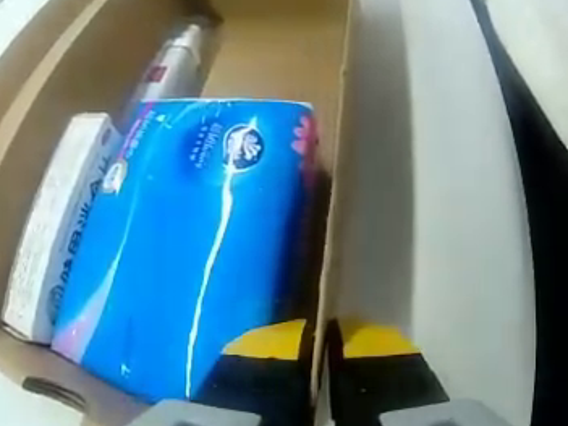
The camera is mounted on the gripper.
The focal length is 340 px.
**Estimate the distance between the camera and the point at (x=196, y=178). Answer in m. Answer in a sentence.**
The estimated depth of the point at (x=196, y=178) from the camera is 0.130m.

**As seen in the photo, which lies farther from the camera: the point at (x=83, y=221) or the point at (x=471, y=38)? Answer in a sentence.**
In terms of distance to the camera, between the point at (x=83, y=221) and the point at (x=471, y=38) the larger belongs to the point at (x=471, y=38).

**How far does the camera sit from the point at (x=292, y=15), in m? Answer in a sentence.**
The camera sees the point at (x=292, y=15) at a depth of 0.239m.

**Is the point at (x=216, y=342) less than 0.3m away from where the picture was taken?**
yep

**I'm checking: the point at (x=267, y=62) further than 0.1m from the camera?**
yep

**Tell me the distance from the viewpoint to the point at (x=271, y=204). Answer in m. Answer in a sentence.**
Relative to the camera, the point at (x=271, y=204) sits at a depth of 0.125m.

